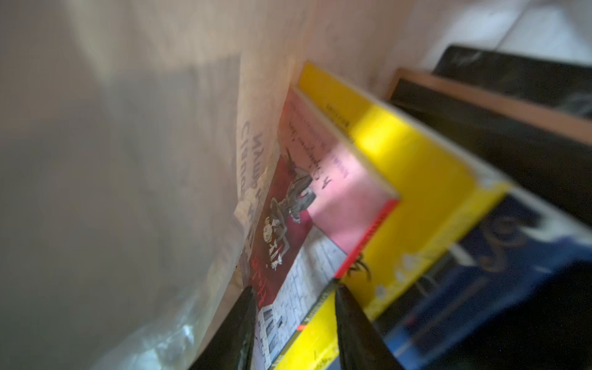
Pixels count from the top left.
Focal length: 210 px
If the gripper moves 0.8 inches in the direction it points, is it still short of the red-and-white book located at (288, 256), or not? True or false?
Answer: True
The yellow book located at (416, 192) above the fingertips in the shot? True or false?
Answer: True
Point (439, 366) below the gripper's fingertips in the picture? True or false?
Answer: True
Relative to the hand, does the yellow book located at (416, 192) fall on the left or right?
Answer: Right
